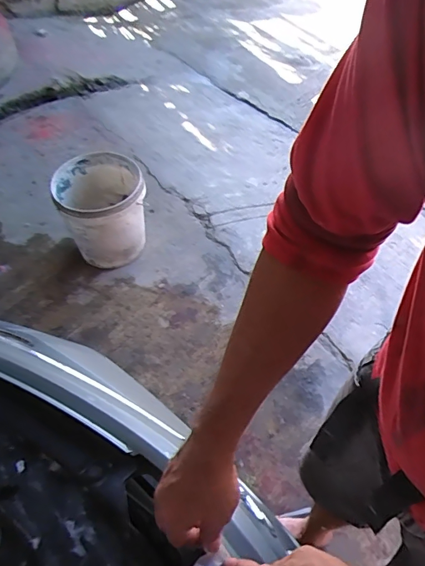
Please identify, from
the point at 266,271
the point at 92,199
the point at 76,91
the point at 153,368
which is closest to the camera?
the point at 266,271

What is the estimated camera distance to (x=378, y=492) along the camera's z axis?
484 mm

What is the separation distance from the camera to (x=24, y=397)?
56.3cm

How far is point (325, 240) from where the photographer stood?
357mm

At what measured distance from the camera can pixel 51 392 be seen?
22.39 inches

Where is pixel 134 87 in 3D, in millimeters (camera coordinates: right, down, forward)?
(-436, -1093, 2404)

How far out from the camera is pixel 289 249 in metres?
0.361

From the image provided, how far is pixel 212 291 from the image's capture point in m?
1.545

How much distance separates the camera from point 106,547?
491 millimetres

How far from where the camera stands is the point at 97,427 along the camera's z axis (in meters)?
0.545

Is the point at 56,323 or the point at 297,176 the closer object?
the point at 297,176

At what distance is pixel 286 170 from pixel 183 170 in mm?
628

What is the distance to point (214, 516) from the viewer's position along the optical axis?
42.1 cm

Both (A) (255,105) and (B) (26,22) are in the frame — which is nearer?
(B) (26,22)

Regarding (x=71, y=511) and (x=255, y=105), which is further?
(x=255, y=105)

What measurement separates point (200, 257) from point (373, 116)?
4.470 ft

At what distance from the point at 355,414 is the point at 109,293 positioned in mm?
1142

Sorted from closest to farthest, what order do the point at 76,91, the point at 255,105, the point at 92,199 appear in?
the point at 92,199 → the point at 76,91 → the point at 255,105

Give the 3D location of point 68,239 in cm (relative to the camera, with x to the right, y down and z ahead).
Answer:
(-55.2, -16.7, 165.0)

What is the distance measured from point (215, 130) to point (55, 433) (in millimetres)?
1959

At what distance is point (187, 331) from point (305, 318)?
107.7 cm

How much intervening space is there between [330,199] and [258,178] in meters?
1.852

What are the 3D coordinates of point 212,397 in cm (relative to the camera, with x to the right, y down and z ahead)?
(0.0, 10.8, 40.4)
